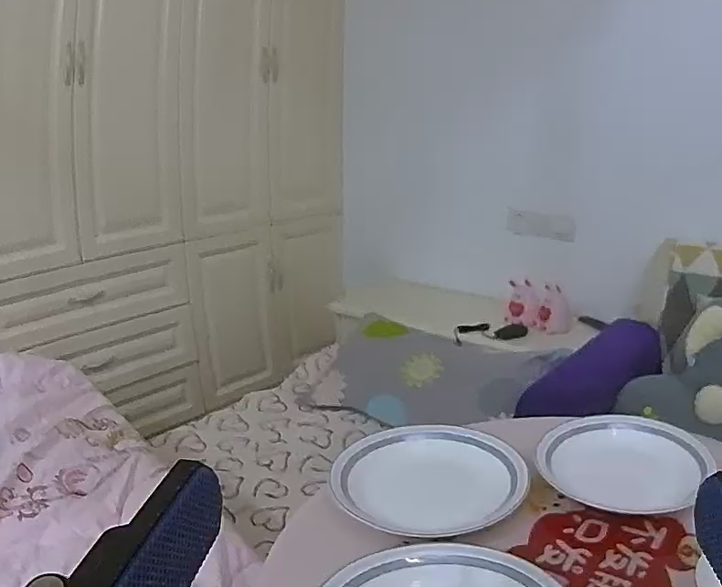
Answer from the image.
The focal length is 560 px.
Q1. Please tell me the depth of the surface at (507, 42) as seen from the camera. (Unit: metres) Just the number.
A1. 1.81

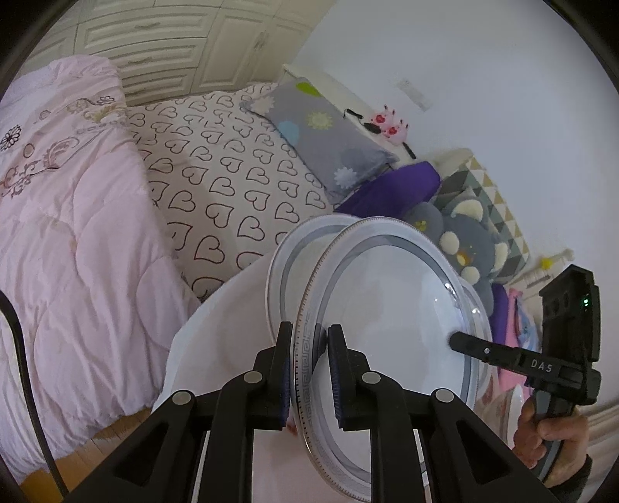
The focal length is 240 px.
Q2. Please tell me the depth of the surface at (368, 263) as seen from the camera. (Unit: metres) Just the number.
A2. 0.16

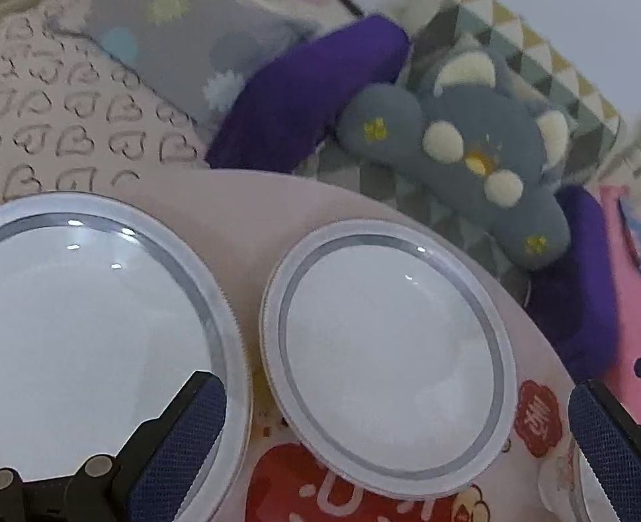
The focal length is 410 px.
Q3. Please tell me the depth of the surface at (130, 75) as seen from the camera. (Unit: metres) Just the number.
A3. 0.84

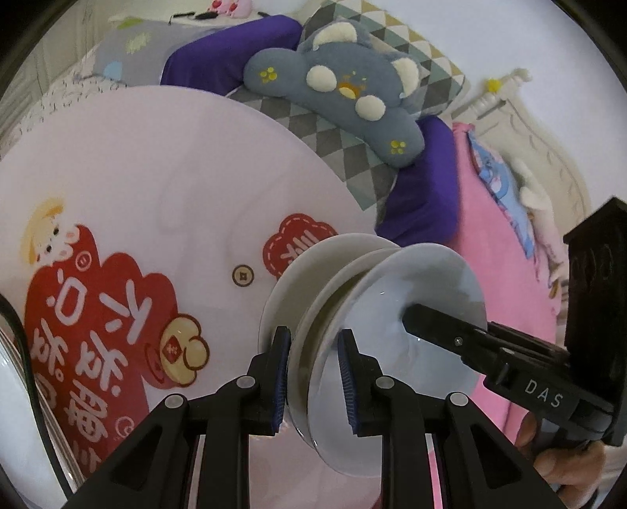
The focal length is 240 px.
Q4. Please tell me the depth of the surface at (282, 361) as seen from the camera. (Unit: metres) Just the number.
A4. 0.09

